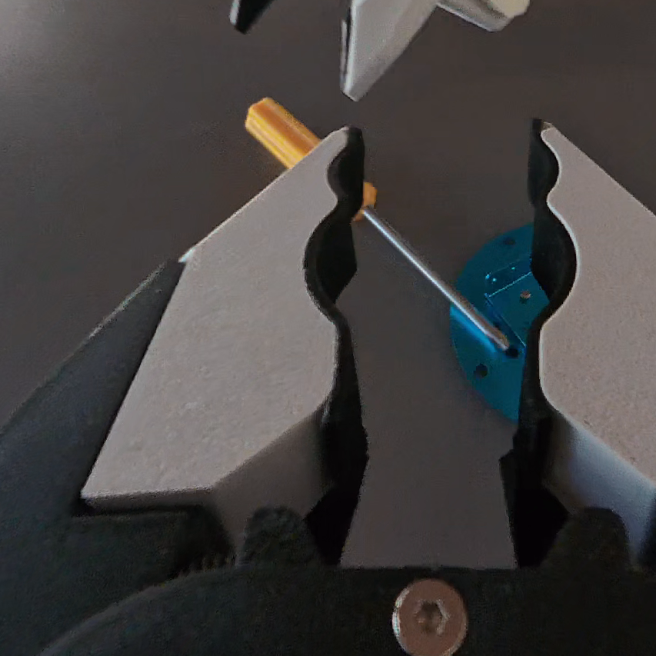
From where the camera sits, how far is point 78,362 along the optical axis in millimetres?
88

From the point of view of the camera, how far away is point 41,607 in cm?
6.8

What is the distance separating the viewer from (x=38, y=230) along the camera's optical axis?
0.260 m

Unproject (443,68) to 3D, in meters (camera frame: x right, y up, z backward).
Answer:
(0.054, 0.122, -0.267)

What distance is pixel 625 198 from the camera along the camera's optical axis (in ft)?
0.318

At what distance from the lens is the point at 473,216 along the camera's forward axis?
224mm

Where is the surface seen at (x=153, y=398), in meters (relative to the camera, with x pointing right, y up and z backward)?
(-0.019, -0.007, -0.082)

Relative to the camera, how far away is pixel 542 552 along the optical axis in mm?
170

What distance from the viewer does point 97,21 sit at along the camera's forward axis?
33.2 cm

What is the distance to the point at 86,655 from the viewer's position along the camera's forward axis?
0.060 m

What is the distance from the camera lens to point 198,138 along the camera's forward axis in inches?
10.69

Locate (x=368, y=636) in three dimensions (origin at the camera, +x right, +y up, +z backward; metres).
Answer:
(0.004, -0.023, -0.056)
